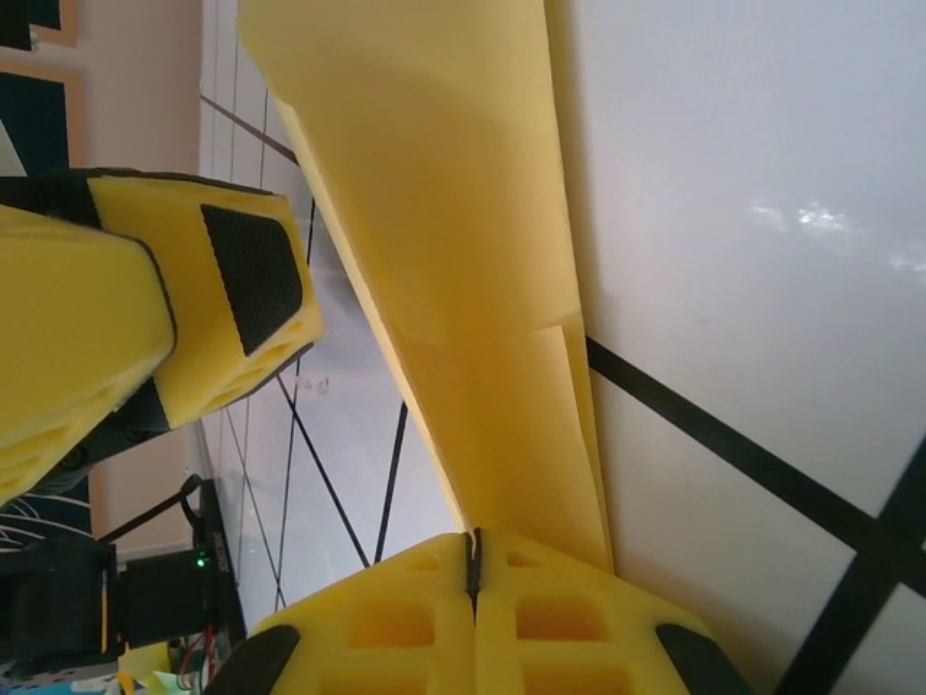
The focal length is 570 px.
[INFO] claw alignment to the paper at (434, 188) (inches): left by 0, then up by 2
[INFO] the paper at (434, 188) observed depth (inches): 4
